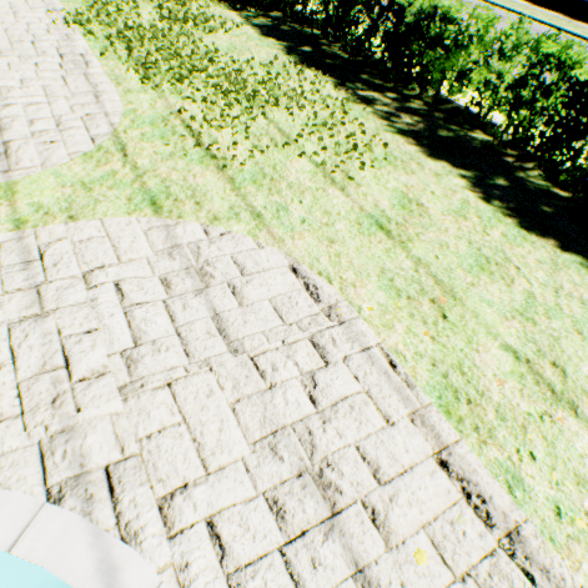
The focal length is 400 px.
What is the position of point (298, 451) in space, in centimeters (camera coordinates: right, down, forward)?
(4, 128, 318)

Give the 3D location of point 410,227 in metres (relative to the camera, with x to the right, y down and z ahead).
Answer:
(1.61, -0.91, 5.70)

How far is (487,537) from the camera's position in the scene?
2.97 metres

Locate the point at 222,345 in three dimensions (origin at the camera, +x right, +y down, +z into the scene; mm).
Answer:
(-687, 496, 3777)

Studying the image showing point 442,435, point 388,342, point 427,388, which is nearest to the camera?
point 442,435

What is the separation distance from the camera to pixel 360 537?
282cm

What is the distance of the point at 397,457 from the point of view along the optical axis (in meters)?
3.29

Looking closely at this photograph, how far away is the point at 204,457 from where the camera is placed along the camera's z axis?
9.90 ft

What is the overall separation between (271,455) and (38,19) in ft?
36.7

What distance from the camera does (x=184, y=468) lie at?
293 centimetres

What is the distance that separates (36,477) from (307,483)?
1.96 meters

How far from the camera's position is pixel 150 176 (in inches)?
218

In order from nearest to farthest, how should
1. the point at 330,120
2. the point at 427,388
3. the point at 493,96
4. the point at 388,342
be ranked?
the point at 427,388
the point at 388,342
the point at 330,120
the point at 493,96

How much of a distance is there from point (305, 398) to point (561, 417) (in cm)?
248

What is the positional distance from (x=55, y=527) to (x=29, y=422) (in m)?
0.86

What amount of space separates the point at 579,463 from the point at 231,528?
306 cm

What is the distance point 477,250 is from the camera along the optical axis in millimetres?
5579

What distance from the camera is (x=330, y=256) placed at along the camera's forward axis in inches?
196

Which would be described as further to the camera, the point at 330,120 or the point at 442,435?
the point at 330,120

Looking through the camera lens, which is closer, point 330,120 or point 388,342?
point 388,342

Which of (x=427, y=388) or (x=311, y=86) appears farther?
(x=311, y=86)

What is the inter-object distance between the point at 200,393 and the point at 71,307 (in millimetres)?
1581

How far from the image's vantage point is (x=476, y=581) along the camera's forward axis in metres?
2.76
